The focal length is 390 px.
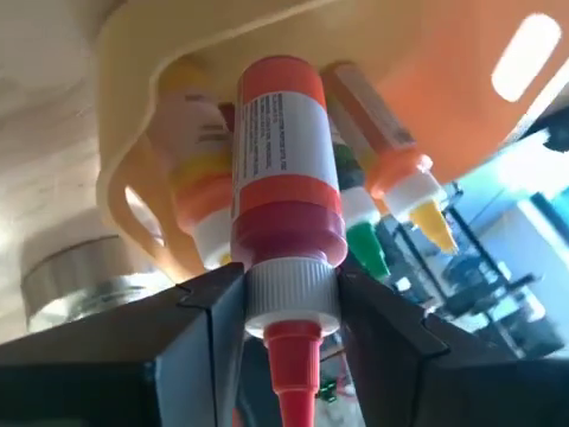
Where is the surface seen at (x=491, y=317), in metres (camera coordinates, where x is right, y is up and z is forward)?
(1.546, -0.780, 2.985)

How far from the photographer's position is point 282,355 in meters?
0.092

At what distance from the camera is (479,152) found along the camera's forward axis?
239 mm

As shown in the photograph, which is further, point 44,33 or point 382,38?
point 382,38

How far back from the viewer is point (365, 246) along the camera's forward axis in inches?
6.70

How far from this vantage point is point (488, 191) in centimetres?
378.8

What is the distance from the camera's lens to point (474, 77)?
22.3 cm

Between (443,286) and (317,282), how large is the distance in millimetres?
3602

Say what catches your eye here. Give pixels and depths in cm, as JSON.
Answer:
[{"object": "red food coloring bottle", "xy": [281, 155], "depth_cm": 11.4}]

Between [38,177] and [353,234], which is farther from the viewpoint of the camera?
[38,177]

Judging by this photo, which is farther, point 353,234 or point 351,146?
point 351,146

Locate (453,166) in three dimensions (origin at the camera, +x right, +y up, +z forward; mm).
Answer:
(103, 29, 243)

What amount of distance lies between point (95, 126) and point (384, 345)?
17.2cm

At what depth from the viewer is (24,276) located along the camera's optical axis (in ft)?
0.885

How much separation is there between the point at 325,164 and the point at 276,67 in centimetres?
4.3

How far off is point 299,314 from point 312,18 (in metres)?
0.156

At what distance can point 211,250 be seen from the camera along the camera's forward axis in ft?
0.453

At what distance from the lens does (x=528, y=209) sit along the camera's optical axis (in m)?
3.954
